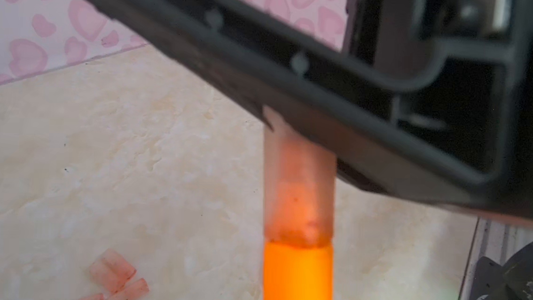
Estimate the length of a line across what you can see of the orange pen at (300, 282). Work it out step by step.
Actual span ≈ 1.5 cm
Opposite edges: (263, 282), (331, 283)
Span in the image = √((331 − 263)² + (283 − 282)²) = 68 px
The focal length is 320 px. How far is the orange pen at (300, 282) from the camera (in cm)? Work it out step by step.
Distance = focal length × actual span ÷ span in the image = 320 × 1.5 ÷ 68 = 7.1 cm
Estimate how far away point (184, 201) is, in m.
0.418
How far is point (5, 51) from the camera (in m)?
0.504
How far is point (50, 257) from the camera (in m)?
0.331
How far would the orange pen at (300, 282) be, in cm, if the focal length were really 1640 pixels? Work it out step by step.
Distance = focal length × actual span ÷ span in the image = 1640 × 1.5 ÷ 68 = 36.2 cm
